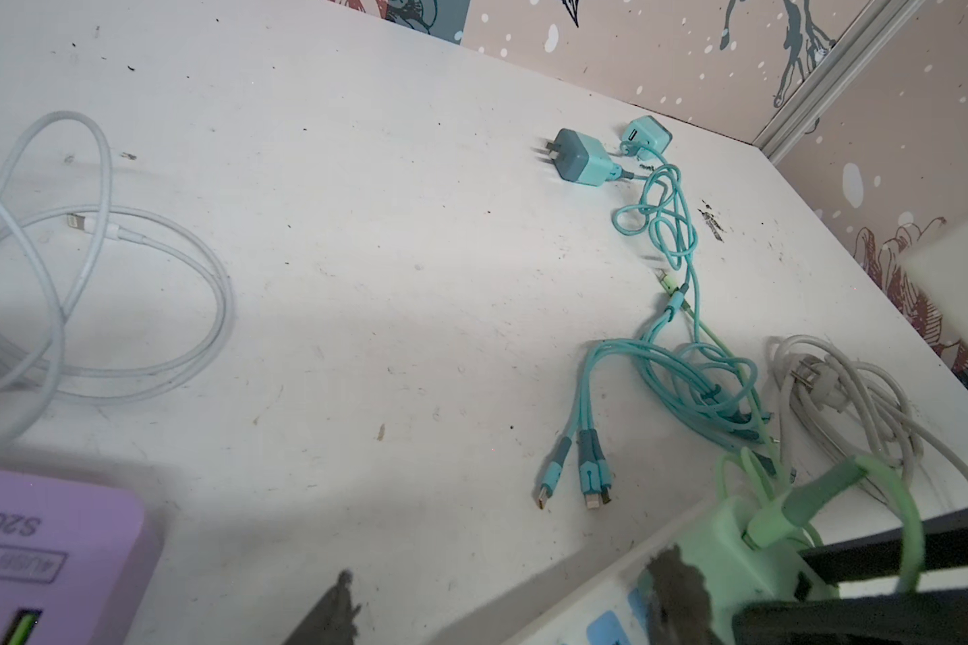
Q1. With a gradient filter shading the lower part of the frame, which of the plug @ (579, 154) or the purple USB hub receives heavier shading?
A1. the purple USB hub

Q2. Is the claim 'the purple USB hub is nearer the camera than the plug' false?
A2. no

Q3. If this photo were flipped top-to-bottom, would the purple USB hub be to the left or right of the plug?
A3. left

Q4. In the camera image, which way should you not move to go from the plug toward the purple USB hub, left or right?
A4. right

